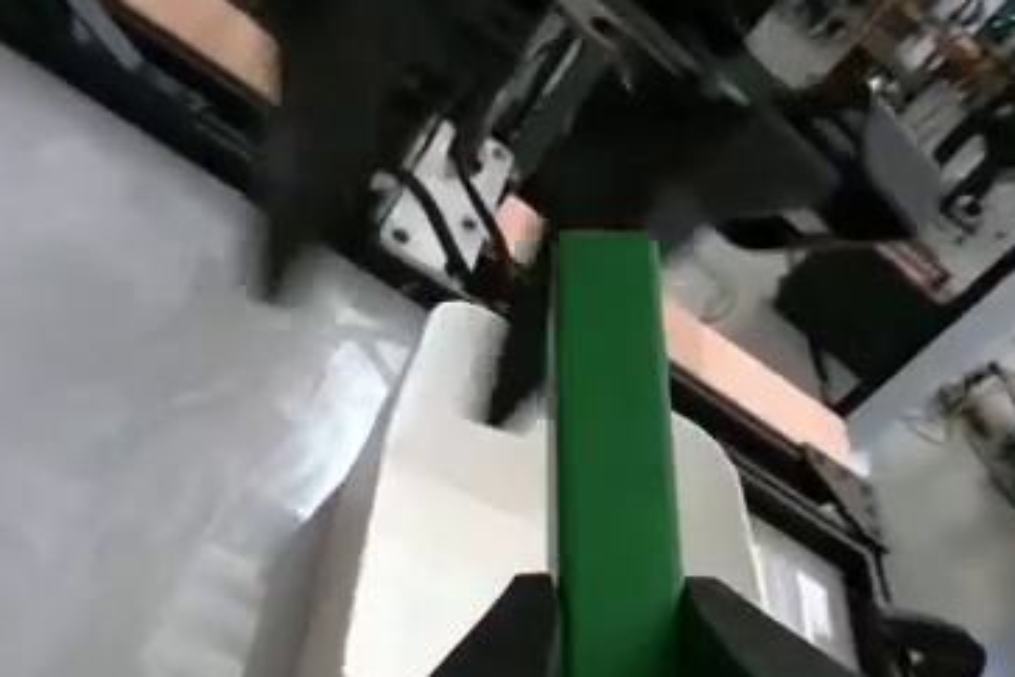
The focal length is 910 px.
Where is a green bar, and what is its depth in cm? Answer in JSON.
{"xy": [616, 555], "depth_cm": 10.4}
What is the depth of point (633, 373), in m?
0.115
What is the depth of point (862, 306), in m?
3.159
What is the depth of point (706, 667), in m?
0.089
